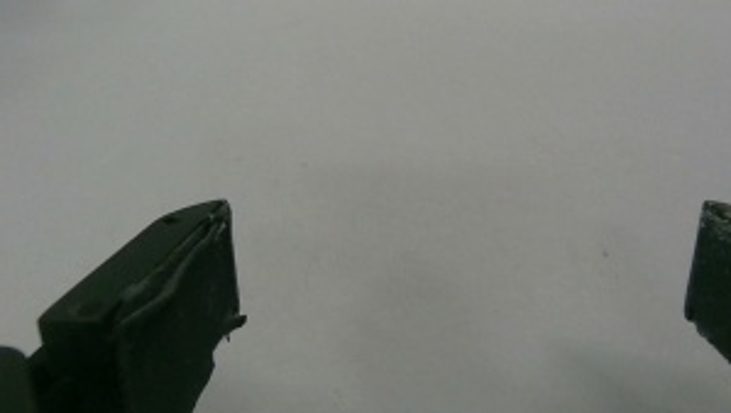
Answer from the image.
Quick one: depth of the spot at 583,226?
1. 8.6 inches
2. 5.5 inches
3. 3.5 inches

2

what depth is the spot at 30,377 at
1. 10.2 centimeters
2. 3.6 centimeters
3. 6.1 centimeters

3

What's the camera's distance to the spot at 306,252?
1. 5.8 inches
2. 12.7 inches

1

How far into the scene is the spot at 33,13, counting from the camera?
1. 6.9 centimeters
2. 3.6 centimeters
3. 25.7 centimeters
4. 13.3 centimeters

3

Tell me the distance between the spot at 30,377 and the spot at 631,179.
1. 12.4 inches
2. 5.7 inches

2

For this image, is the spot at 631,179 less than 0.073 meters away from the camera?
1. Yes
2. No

2

